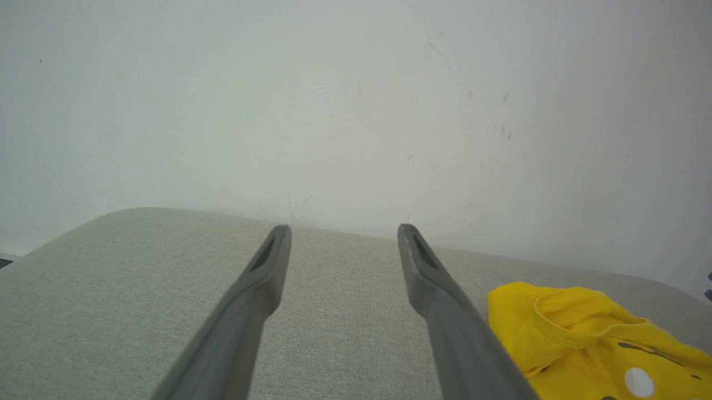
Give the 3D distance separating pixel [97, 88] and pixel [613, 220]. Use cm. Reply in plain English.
roughly 112.9 cm
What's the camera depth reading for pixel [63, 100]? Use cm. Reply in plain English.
It's 53.1 cm away.
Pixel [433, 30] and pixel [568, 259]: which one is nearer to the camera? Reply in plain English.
Going with pixel [433, 30].
